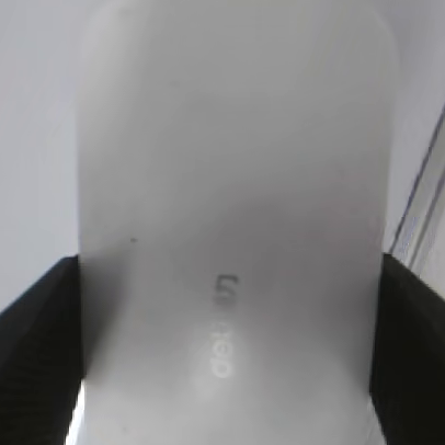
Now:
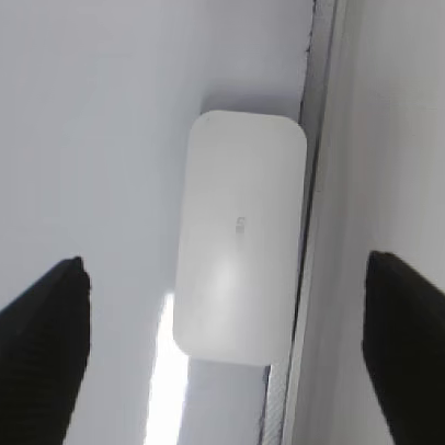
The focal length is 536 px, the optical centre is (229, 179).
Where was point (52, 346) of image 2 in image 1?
on the gripper
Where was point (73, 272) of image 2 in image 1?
on the gripper
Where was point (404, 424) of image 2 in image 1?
on the gripper
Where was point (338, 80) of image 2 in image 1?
out of view
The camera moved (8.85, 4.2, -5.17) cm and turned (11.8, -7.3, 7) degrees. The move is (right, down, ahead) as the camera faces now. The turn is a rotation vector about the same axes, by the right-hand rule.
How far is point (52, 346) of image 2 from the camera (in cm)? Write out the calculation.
Same point in image 1: it moves with the camera, so can't triangulate
Depth ≈ 9.7 cm
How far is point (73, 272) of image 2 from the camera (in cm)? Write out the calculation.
Same point in image 1: it moves with the camera, so can't triangulate
Depth ≈ 10.7 cm
